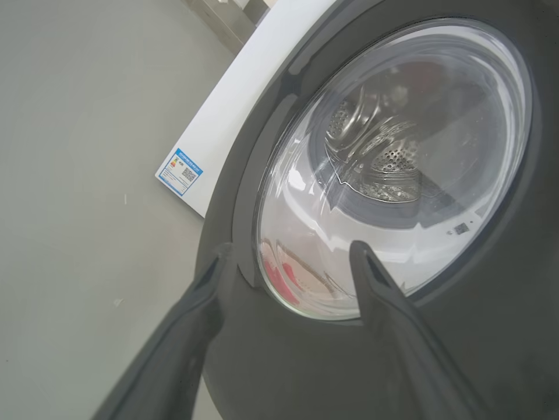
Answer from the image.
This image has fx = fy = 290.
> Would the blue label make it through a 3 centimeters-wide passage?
nope
